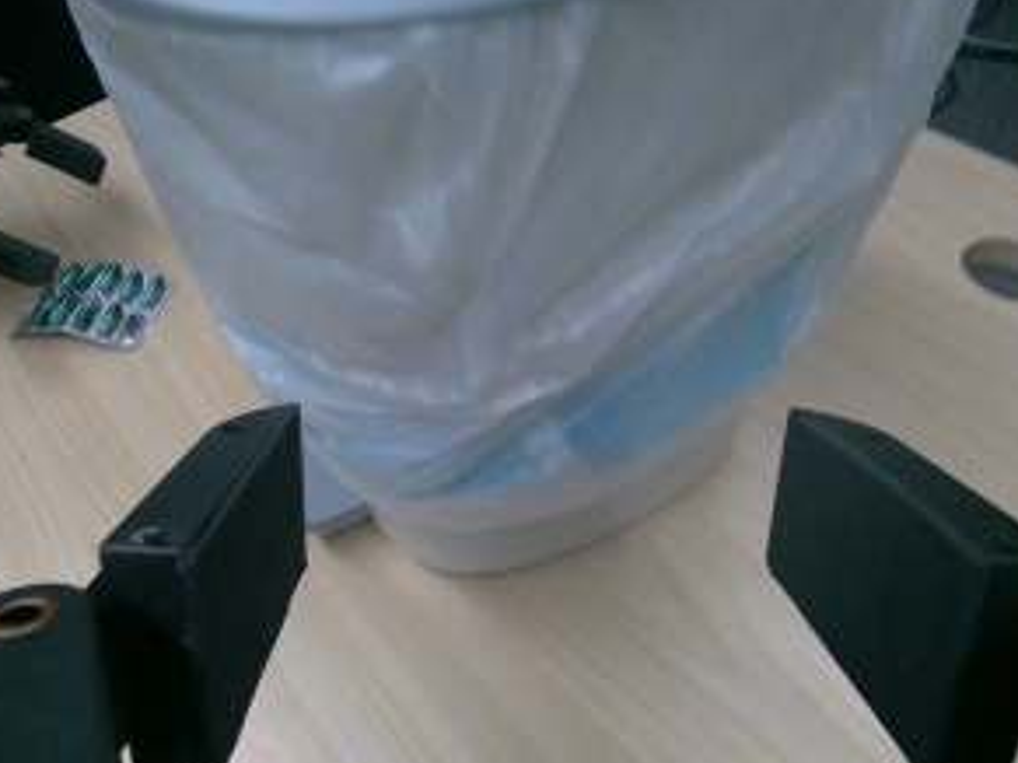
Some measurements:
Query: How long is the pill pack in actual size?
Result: Approx. 7.5cm.
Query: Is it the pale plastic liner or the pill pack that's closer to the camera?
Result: The pale plastic liner.
